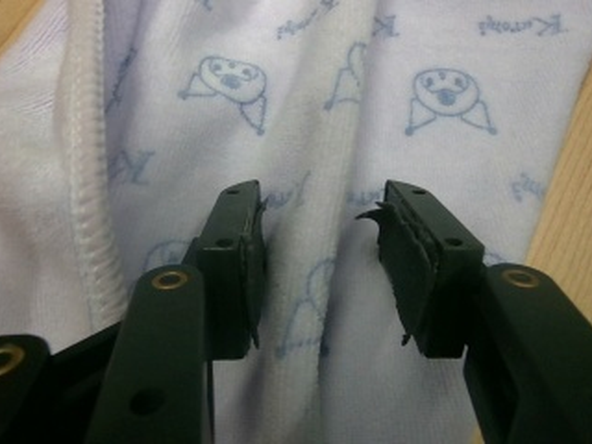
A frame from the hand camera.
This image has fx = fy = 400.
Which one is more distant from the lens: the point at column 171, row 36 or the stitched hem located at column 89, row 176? point at column 171, row 36
